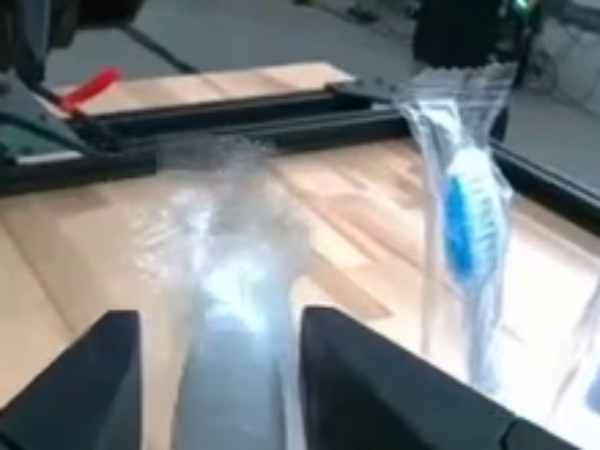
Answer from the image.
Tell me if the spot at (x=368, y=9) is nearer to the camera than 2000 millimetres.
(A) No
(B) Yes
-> A
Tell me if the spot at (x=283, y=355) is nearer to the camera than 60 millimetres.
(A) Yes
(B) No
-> B
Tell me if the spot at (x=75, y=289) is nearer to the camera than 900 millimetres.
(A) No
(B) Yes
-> B
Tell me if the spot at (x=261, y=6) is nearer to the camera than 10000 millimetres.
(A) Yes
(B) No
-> A
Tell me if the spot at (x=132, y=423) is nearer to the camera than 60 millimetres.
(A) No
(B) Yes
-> A
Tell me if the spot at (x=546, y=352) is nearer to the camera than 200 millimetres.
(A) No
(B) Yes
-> A
